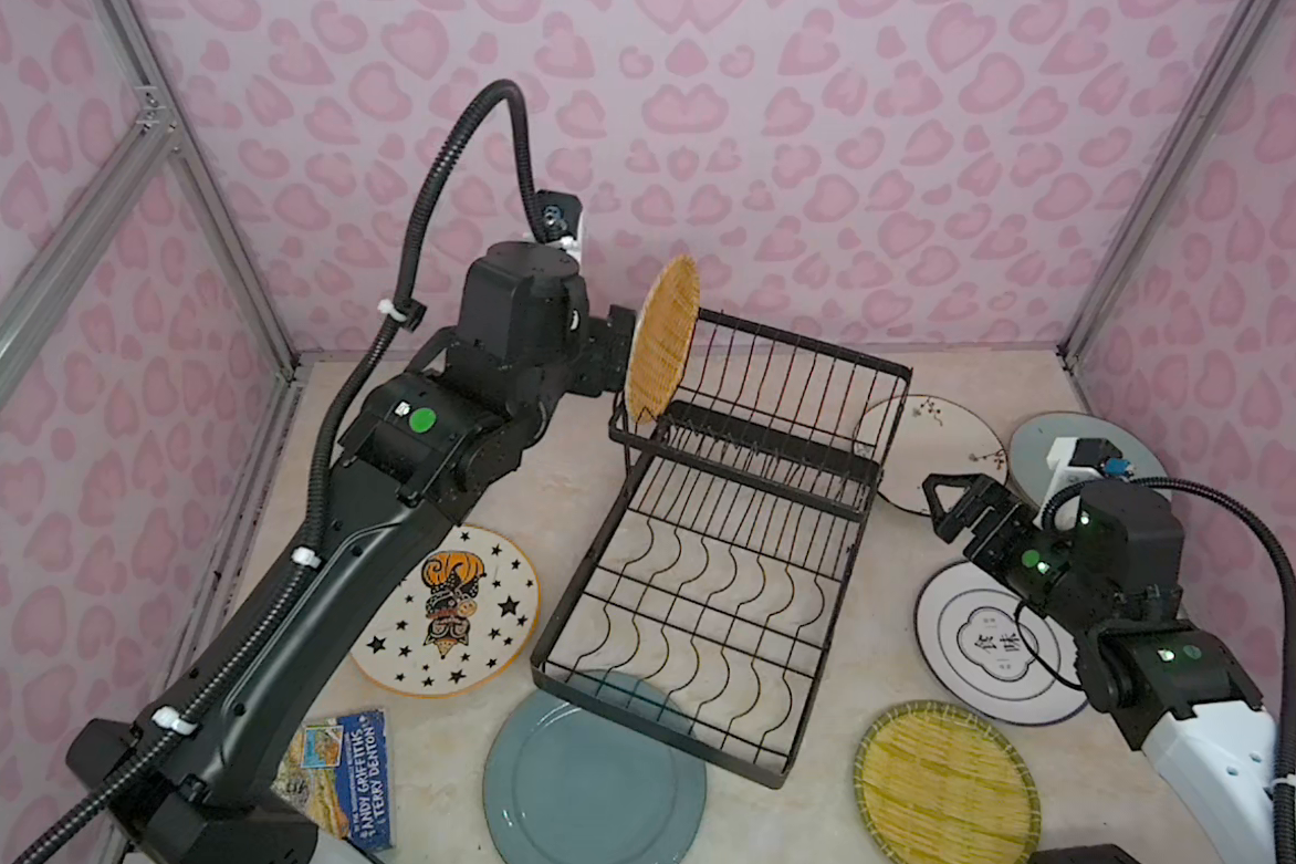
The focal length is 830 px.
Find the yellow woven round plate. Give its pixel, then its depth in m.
(950, 799), 0.823 m
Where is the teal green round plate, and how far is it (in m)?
(615, 818), 0.814 m
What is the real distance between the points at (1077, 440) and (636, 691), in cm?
49.7
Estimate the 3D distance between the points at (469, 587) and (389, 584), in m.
0.522
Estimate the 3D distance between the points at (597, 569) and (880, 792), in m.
0.380
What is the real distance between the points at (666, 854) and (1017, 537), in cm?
44.0
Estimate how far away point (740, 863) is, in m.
0.802
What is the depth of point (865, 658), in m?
0.929
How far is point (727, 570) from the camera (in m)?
0.975
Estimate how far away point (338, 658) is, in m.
0.456
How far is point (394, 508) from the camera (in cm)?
44.3
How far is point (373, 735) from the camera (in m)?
0.844
